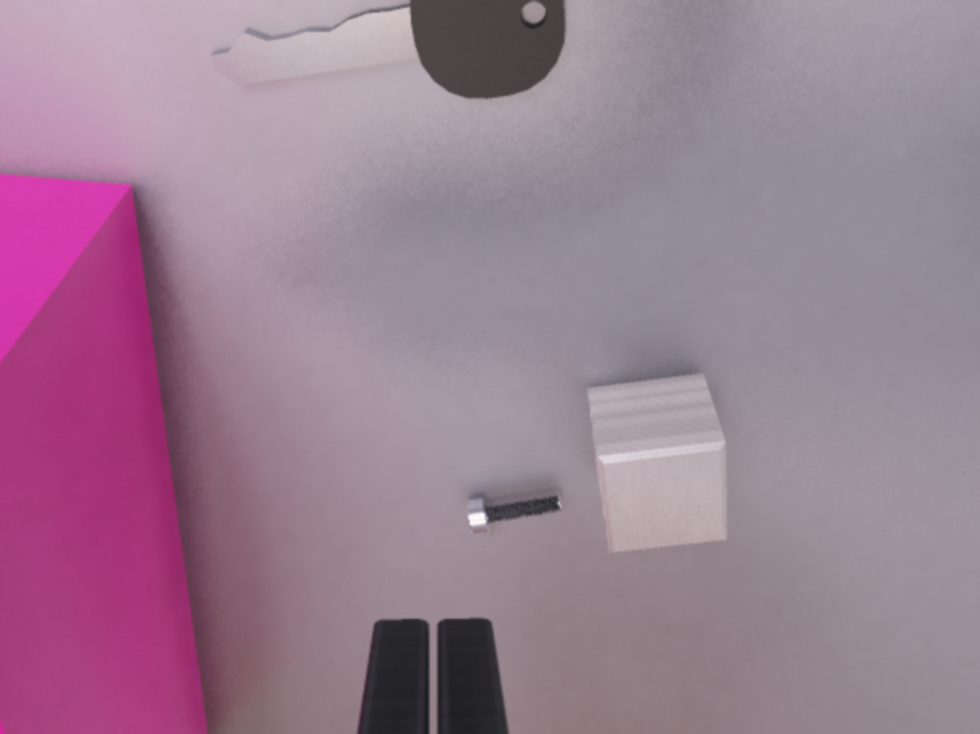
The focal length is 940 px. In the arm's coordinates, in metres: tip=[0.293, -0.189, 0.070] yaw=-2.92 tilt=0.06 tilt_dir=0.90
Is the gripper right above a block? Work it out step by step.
Block: pixel (660, 462)
Spot straight below the gripper: (453, 281)
Offset right in the image ≈ 0.039 m
Offset up in the image ≈ -0.024 m
Image right, in the arm's axes = (cos(yaw), sin(yaw)) = (cos(-2.92), sin(-2.92)) = (-0.976, -0.220)
Image up, in the arm's axes = (-sin(yaw), cos(yaw)) = (0.220, -0.976)
Move = offset right × image right + offset up × image up = 0.039 × (-0.976, -0.220) + (-0.024) × (0.220, -0.976) = (-0.043, 0.015) m
Goal = tip + move = (0.293, -0.189) + (-0.043, 0.015) = (0.250, -0.174) m
Distance to move = √((-0.043)² + 0.015²) = 0.046 m
Lined up (within 0.02 m)? 0.046 ≥ 0.02, so no
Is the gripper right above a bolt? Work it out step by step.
Bolt: pixel (507, 512)
Spot straight below the gripper: (453, 281)
Offset right in the image ≈ 0.013 m
Offset up in the image ≈ -0.055 m
Image right, in the arm's axes = (cos(yaw), sin(yaw)) = (cos(-2.92), sin(-2.92)) = (-0.976, -0.220)
Image up, in the arm's axes = (-sin(yaw), cos(yaw)) = (0.220, -0.976)
Move = offset right × image right + offset up × image up = 0.013 × (-0.976, -0.220) + (-0.055) × (0.220, -0.976) = (-0.025, 0.051) m
Goal = tip + move = (0.293, -0.189) + (-0.025, 0.051) = (0.268, -0.138) m
Distance to move = √((-0.025)² + 0.051²) = 0.057 m
Lined up (within 0.02 m)? 0.057 ≥ 0.02, so no
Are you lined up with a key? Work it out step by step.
Key: pixel (424, 31)
Spot straight below the gripper: (453, 281)
Offset right in the image ≈ -0.005 m
Offset up in the image ≈ 0.046 m
Image right, in the arm's axes = (cos(yaw), sin(yaw)) = (cos(-2.92), sin(-2.92)) = (-0.976, -0.220)
Image up, in the arm's axes = (-sin(yaw), cos(yaw)) = (0.220, -0.976)
Move = offset right × image right + offset up × image up = -0.005 × (-0.976, -0.220) + 0.046 × (0.220, -0.976) = (0.015, -0.044) m
Goal = tip + move = (0.293, -0.189) + (0.015, -0.044) = (0.308, -0.233) m
Distance to move = √(0.015² + (-0.044)²) = 0.046 m
Lined up (within 0.02 m)? 0.046 ≥ 0.02, so no
